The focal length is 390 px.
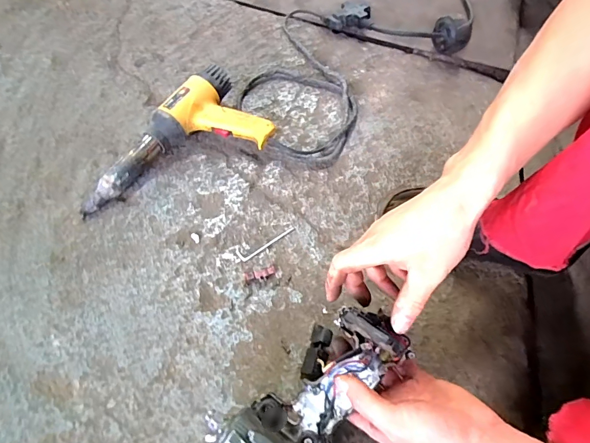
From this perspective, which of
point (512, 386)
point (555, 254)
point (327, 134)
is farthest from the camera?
point (327, 134)

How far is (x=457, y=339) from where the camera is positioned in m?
0.485

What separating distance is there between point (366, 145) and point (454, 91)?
0.238 metres

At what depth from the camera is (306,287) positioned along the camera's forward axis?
19.80 inches

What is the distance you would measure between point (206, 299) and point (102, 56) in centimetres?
53.5

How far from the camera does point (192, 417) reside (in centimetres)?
41.5

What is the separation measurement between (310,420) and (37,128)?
59.7cm

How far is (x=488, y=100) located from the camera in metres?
0.734

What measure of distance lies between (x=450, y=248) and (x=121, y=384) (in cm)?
37.3

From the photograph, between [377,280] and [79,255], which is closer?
[377,280]

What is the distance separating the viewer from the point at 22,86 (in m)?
0.665

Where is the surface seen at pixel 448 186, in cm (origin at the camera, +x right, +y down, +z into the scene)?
(13.6, -3.1, 34.1)

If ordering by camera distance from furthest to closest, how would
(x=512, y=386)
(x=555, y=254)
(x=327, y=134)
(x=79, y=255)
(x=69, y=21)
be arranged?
(x=69, y=21) > (x=327, y=134) > (x=79, y=255) > (x=512, y=386) > (x=555, y=254)

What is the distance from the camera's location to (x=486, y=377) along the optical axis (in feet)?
1.507

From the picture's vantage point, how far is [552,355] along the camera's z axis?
0.495 meters

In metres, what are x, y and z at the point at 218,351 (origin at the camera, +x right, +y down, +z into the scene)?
(-0.090, 0.152, 0.454)

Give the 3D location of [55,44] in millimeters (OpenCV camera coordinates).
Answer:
(-453, -335, 731)

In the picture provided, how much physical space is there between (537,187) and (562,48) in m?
0.115

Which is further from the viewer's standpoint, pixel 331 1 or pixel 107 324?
pixel 331 1

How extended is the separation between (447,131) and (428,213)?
40.4 cm

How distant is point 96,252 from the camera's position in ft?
1.668

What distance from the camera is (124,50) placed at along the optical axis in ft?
2.399

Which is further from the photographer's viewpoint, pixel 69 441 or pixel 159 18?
pixel 159 18
